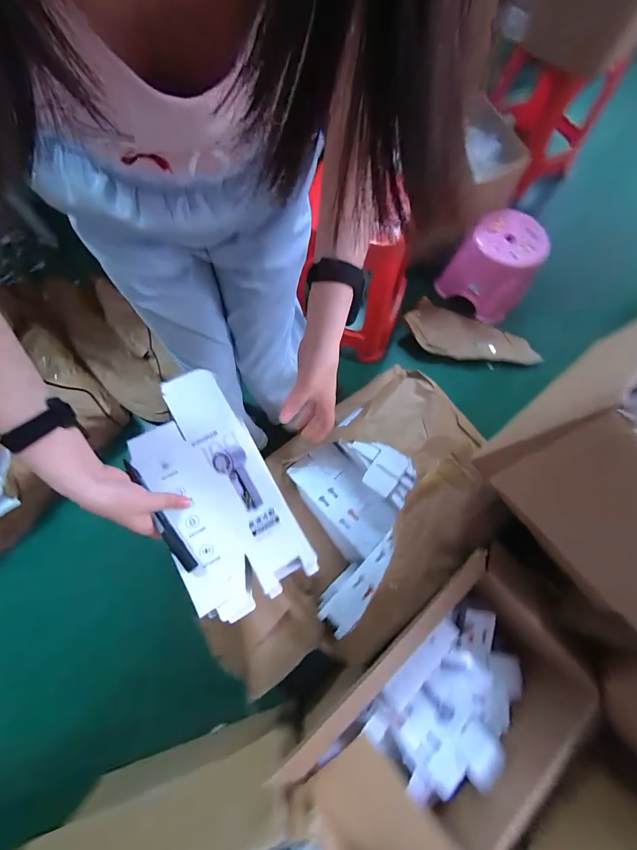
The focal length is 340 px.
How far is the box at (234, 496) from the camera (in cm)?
41.9
